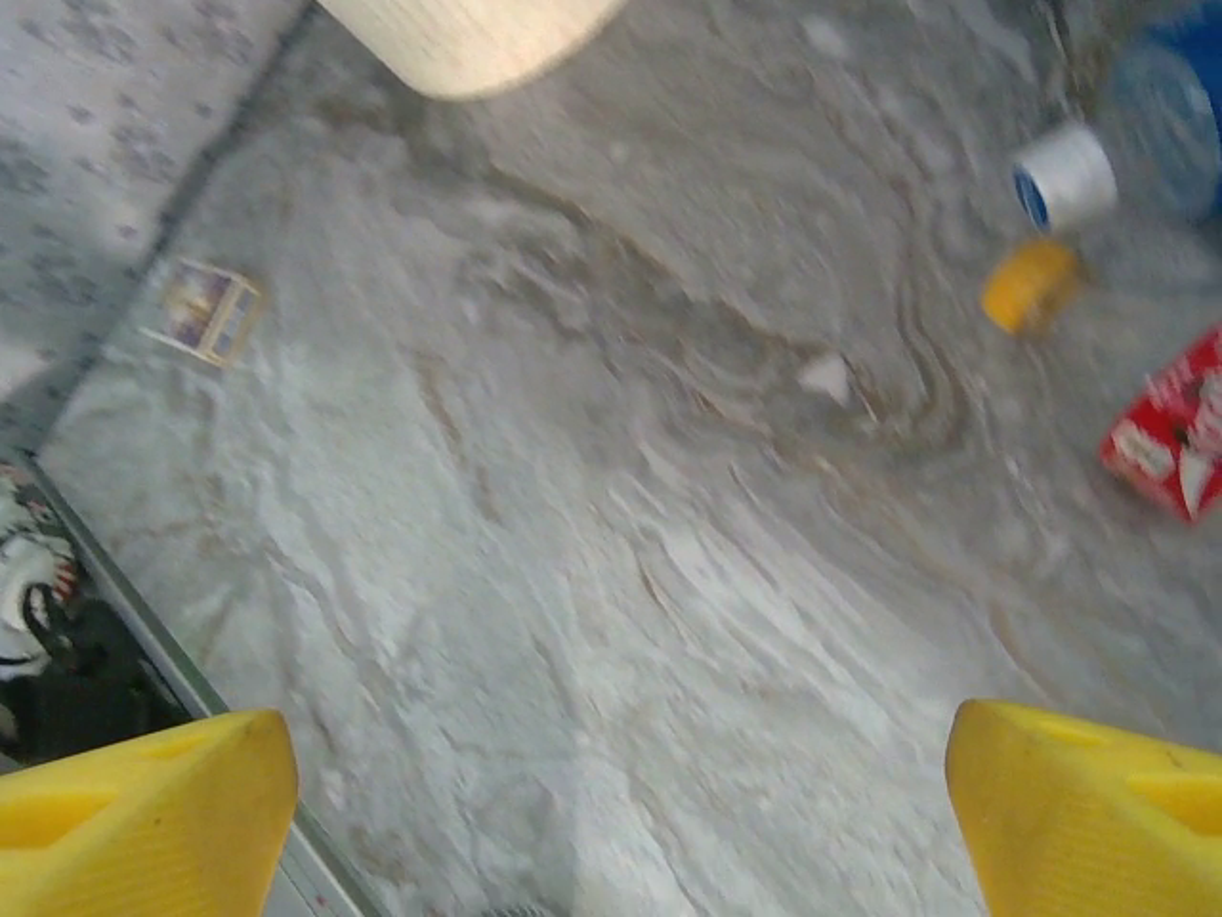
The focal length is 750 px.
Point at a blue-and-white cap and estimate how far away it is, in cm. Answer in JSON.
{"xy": [1064, 176], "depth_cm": 24.4}
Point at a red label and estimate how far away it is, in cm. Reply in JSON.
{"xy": [1169, 430], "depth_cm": 20.0}
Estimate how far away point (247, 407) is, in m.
0.472
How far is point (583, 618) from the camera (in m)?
0.322
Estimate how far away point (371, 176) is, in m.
0.489
